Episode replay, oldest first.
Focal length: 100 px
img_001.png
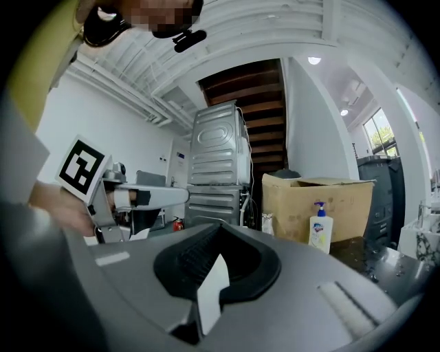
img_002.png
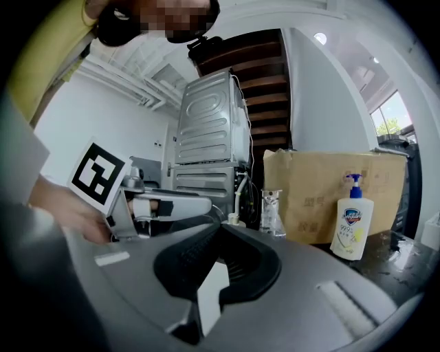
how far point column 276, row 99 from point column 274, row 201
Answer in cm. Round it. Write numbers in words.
One hundred seventy-one centimetres
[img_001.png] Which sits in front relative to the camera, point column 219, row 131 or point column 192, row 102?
Point column 219, row 131
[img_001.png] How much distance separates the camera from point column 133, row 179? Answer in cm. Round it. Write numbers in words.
One hundred sixty-two centimetres
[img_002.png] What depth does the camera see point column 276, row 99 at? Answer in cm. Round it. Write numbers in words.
One hundred twenty-five centimetres
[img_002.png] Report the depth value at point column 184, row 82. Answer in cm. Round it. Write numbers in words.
One hundred fifty-five centimetres
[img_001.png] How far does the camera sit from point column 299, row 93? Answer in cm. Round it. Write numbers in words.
Ninety-one centimetres
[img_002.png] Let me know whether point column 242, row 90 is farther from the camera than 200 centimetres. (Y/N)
N
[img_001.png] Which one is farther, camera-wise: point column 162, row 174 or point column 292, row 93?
Point column 162, row 174
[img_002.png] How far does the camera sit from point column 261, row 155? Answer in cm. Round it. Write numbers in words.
Two hundred seventeen centimetres
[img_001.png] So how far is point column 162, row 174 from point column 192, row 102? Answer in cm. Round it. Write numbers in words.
One hundred seventy-one centimetres
